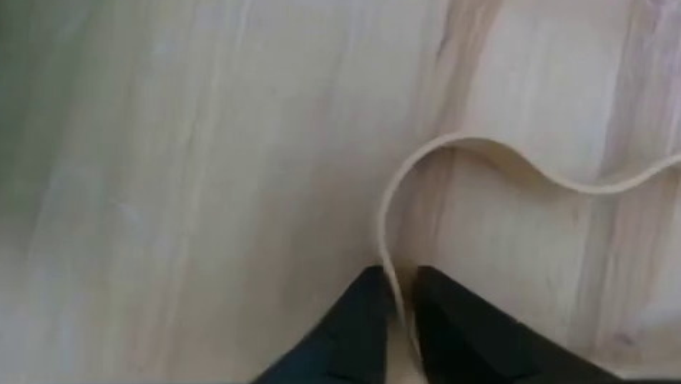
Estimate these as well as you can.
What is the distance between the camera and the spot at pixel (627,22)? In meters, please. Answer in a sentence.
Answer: Measured from the camera, the spot at pixel (627,22) is 0.111 meters away.
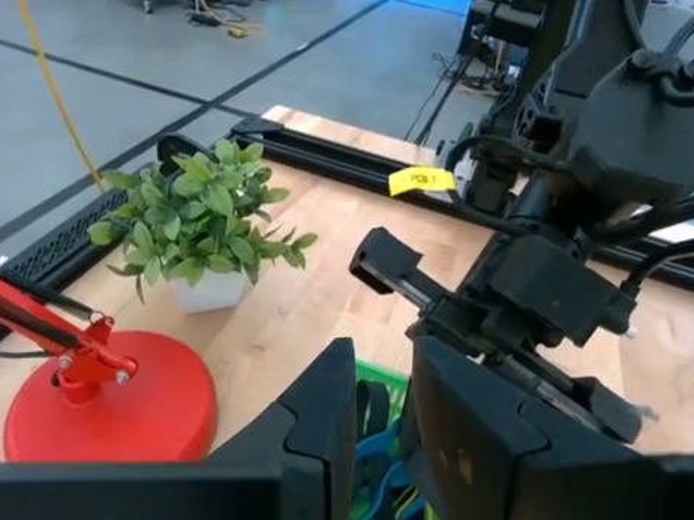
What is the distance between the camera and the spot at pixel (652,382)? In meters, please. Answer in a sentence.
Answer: Measured from the camera, the spot at pixel (652,382) is 0.480 meters away.
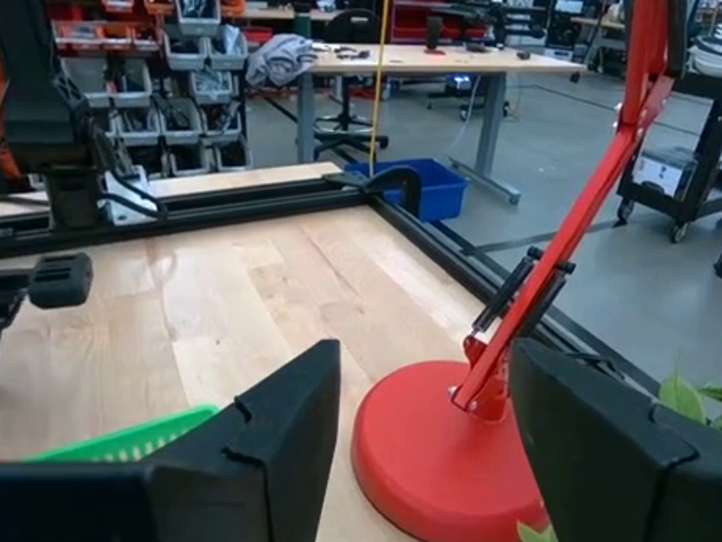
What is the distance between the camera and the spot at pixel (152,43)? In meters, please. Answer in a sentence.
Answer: Measured from the camera, the spot at pixel (152,43) is 1.949 meters away.
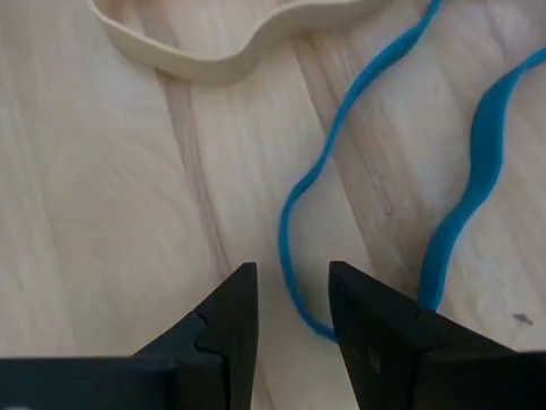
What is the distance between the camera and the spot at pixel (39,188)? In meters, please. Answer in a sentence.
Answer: Measured from the camera, the spot at pixel (39,188) is 0.116 meters away.
